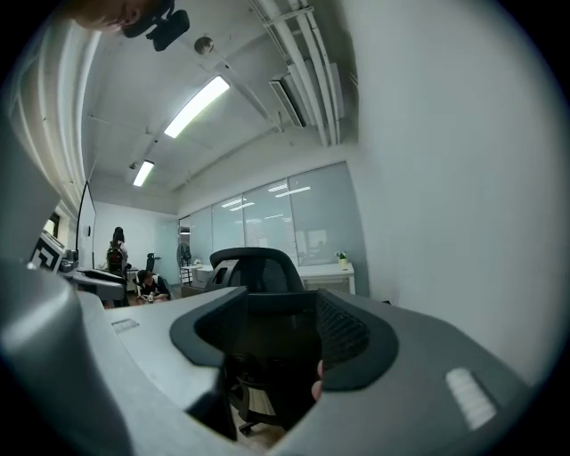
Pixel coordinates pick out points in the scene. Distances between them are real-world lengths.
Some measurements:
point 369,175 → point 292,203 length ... 1.3m
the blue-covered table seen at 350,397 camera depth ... not in view
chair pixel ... 259,268
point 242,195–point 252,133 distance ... 1.3m
